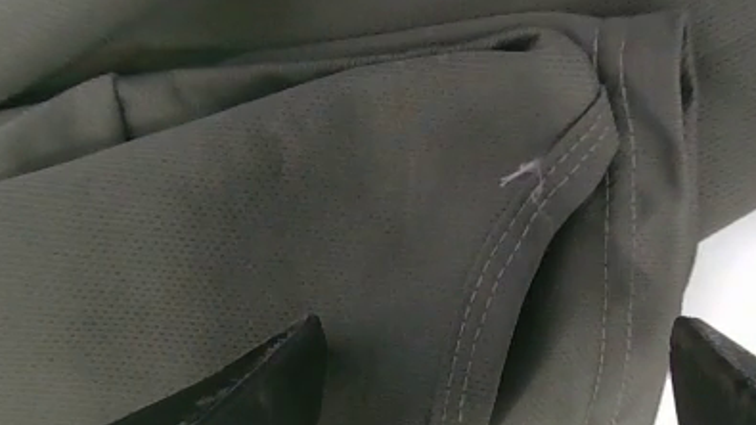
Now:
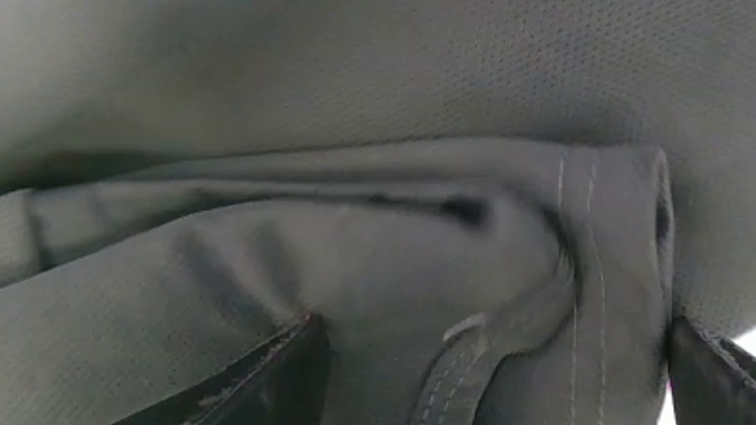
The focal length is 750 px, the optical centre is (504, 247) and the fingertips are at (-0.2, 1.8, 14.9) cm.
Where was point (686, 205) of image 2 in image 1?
[708, 76]
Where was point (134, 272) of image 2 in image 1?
[204, 143]
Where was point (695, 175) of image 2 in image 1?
[716, 46]
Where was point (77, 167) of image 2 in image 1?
[154, 58]
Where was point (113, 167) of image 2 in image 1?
[188, 58]
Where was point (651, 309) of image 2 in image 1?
[680, 169]
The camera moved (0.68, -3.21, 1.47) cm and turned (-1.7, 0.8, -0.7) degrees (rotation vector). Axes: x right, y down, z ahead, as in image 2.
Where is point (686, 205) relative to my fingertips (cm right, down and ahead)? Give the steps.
In image 1: (708, 76)
Lens distortion: small
Without the rotation = (708, 76) rotated by (1.7, -0.8, 0.7) degrees = (700, 56)
Parallax in y = 56 - 205 = -149 px
Pixels from centre = 56 - 247 = -191 px
Depth = (focal length × move down - pixels from centre × move ahead) / parallax = (750 × (-3.21) - (-191) × 1.47) / (-149) = (-2407.5 - (-280.77)) / (-149) = -2126.73 / (-149) = 14.3 cm
Right of the camera = (x - centre x) × depth / focal length = (686 - 504) × 14.3 / 750 = 3.5 cm
Down from the camera = (y - centre y) × depth / focal length = (205 - 247) × 14.3 / 750 = -0.8 cm
Offset = (right, down, depth) - fingertips = (3.5, -0.8, 14.3) - (-0.2, 1.8, 14.9) = (3.7, -2.6, -0.6) cm
Would closing now pinch that exact spot? no
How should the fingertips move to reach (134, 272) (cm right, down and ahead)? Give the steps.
In image 1: (204, 143)
Lens distortion: small
Without the rotation = (204, 143) rotated by (1.7, -0.8, 0.7) degrees = (192, 116)
Parallax in y = 116 - 272 = -156 px
Pixels from centre = 116 - 247 = -131 px
Depth = (focal length × move down - pixels from centre × move ahead) / parallax = (750 × (-3.21) - (-131) × 1.47) / (-156) = (-2407.5 - (-192.57)) / (-156) = -2214.93 / (-156) = 14.2 cm
Right of the camera = (x - centre x) × depth / focal length = (134 - 504) × 14.2 / 750 = -7.0 cm
Down from the camera = (y - centre y) × depth / focal length = (272 - 247) × 14.2 / 750 = 0.5 cm
Offset = (right, down, depth) - fingertips = (-7.0, 0.5, 14.2) - (-0.2, 1.8, 14.9) = (-6.8, -1.3, -0.7) cm
Would closing now pinch that exact spot? no
